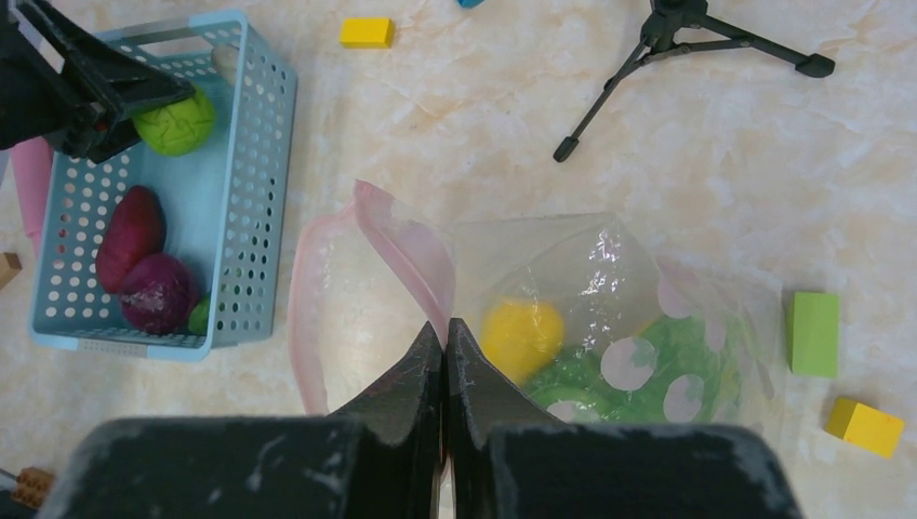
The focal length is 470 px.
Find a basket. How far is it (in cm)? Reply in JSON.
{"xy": [247, 161], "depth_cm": 40.0}
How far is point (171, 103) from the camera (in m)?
0.414
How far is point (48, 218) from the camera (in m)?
0.430
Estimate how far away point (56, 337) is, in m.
0.407
